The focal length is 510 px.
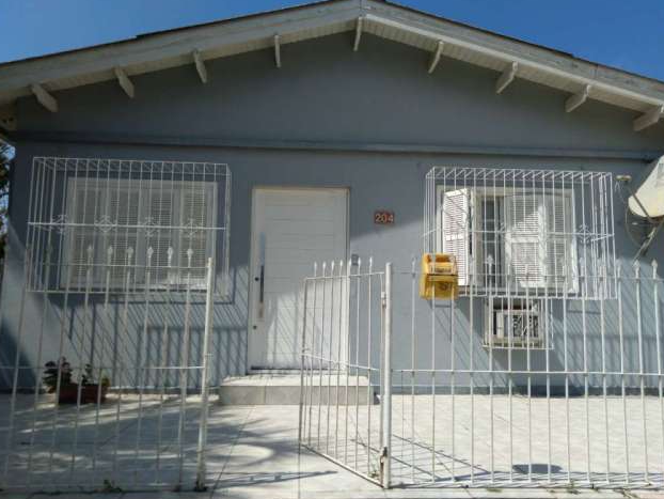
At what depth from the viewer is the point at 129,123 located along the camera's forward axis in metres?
6.59

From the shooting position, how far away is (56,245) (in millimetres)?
6320

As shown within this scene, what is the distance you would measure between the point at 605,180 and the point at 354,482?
547 centimetres

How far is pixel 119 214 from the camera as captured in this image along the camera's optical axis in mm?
6431

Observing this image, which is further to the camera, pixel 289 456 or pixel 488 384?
pixel 488 384

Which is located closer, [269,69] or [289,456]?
[289,456]

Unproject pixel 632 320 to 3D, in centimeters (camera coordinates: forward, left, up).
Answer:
(658, -384, -90)

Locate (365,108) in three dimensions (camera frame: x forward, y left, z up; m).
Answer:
(6.81, -0.44, 1.86)

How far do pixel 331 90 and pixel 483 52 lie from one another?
6.45 feet

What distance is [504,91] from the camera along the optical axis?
6.95 metres

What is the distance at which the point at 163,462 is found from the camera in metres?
3.73

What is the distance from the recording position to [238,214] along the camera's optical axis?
651cm

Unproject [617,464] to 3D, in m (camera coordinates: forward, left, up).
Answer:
(3.84, -2.13, -1.60)

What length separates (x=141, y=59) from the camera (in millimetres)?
6170

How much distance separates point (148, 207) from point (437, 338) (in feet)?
13.1

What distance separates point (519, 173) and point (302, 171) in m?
2.86

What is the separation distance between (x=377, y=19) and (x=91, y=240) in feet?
14.7

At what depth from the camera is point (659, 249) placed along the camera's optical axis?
6.72 meters

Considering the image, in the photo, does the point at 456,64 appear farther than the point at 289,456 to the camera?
Yes

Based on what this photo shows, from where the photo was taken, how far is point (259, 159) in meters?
6.61

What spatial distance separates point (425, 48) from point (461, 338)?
382cm
